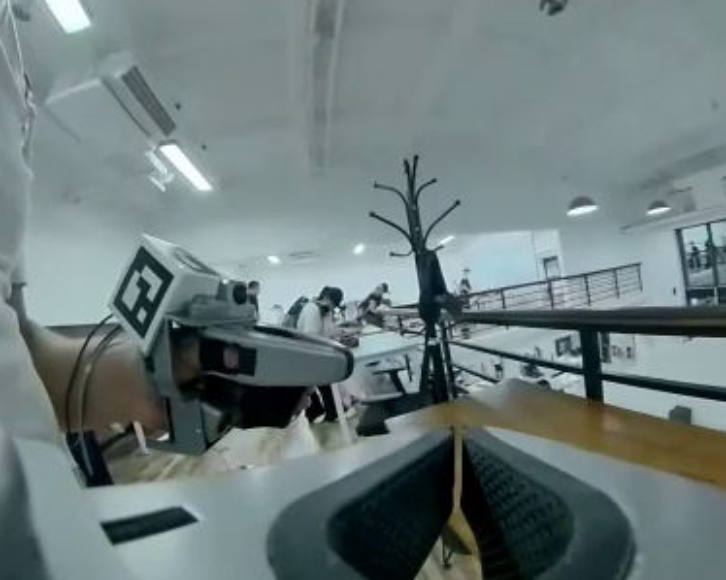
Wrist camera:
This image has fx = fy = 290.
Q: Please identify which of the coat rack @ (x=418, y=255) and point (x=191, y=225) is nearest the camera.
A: The closer one is the coat rack @ (x=418, y=255).
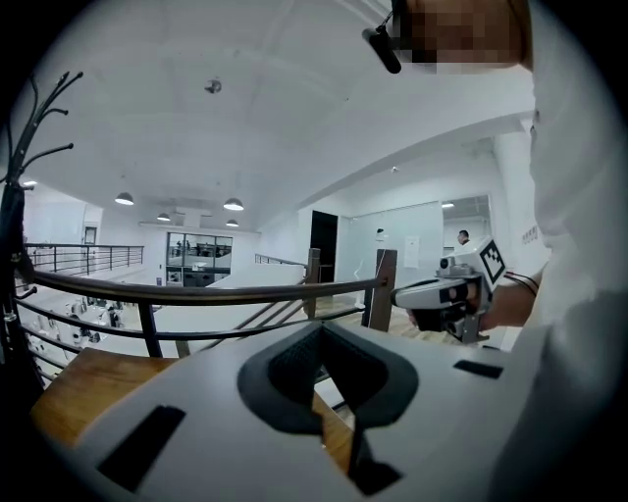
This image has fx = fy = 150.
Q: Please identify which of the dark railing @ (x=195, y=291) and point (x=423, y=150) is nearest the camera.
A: The closer one is the dark railing @ (x=195, y=291).
